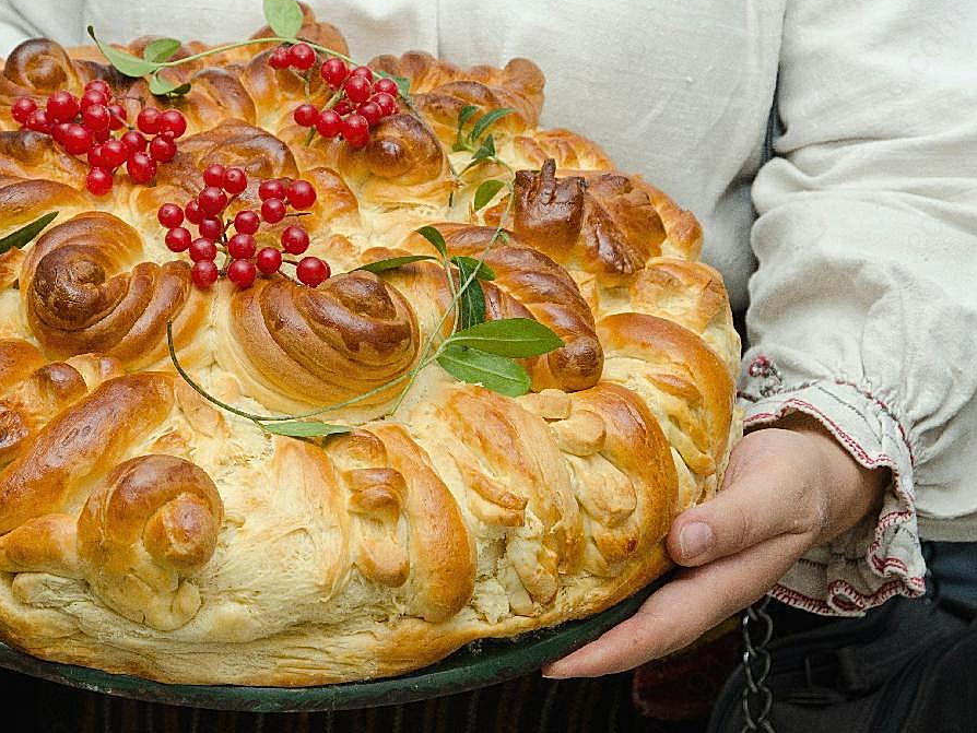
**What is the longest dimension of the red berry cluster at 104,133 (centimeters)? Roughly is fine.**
Somewhere around 8 centimeters.

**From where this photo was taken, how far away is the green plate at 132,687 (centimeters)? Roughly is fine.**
Maybe 81 centimeters.

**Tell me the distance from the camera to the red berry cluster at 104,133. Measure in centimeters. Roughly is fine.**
About 94 centimeters from the camera.

